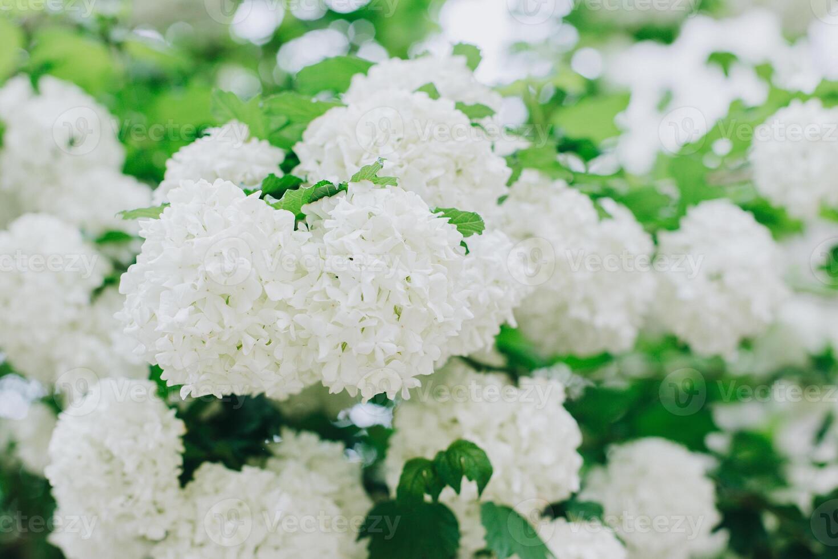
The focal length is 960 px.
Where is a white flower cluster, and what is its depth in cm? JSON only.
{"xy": [308, 291], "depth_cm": 35.3}
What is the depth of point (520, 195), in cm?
48.9
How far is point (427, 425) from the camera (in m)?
0.450
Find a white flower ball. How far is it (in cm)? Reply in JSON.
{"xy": [221, 294], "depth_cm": 35.1}
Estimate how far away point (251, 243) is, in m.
0.352
